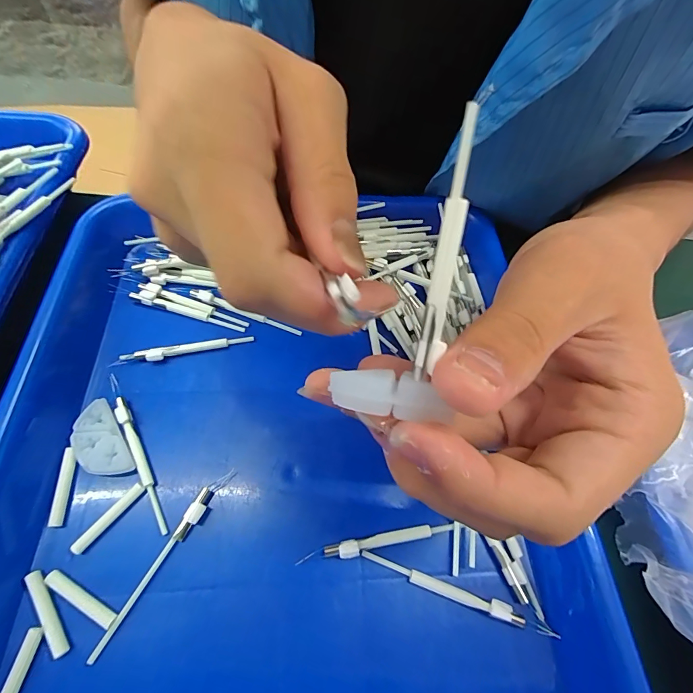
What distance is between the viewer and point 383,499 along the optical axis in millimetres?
173

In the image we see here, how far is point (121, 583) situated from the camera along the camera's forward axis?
0.509ft

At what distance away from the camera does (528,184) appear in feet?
0.683

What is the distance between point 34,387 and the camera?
17.2 centimetres

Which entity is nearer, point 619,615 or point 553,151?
point 619,615

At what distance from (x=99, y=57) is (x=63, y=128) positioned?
1814 millimetres

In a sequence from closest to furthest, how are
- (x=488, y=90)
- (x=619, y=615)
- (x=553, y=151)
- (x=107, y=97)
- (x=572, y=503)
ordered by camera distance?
1. (x=572, y=503)
2. (x=619, y=615)
3. (x=488, y=90)
4. (x=553, y=151)
5. (x=107, y=97)

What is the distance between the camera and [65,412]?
0.183m

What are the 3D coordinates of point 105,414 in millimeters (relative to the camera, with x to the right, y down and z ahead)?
(-117, 33, 182)

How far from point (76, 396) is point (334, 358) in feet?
0.433

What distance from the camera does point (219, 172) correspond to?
0.093m

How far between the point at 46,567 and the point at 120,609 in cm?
3.7

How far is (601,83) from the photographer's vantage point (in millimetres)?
158

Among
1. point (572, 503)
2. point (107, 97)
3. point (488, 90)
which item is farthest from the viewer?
point (107, 97)

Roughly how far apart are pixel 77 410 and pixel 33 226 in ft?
0.351

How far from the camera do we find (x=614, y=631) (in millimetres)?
136

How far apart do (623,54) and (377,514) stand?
0.705 feet

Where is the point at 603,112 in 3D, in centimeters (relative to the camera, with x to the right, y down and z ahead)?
(11.5, -10.4, 16.7)

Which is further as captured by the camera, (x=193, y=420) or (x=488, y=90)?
(x=193, y=420)

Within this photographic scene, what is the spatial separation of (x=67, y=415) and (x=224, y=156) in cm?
16.2

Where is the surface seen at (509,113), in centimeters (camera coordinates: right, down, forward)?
(7.1, -10.1, 16.3)

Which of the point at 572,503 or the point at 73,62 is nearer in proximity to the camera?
the point at 572,503

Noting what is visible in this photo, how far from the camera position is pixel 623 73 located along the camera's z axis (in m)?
0.153
